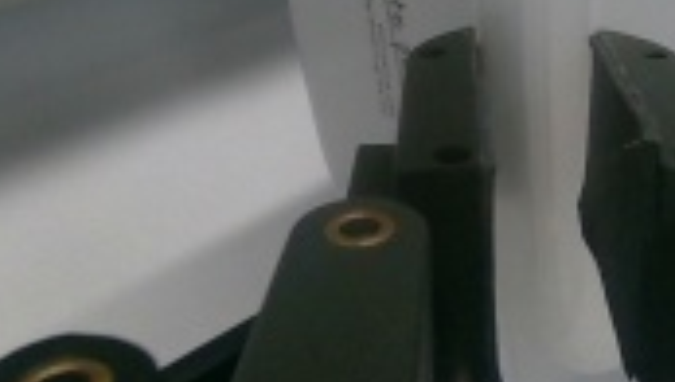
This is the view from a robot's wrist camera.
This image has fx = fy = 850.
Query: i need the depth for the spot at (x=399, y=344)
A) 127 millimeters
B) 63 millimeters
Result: B)
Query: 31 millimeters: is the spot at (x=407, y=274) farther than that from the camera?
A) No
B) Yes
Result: B)
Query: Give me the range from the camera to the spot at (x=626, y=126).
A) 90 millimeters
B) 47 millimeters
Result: A)
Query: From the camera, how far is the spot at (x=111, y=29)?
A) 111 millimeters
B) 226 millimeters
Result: B)
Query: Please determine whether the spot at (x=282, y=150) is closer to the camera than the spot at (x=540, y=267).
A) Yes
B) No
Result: B)
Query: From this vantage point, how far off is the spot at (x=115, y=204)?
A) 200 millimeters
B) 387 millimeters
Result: A)
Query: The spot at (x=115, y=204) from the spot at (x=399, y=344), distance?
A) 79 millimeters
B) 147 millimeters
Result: B)
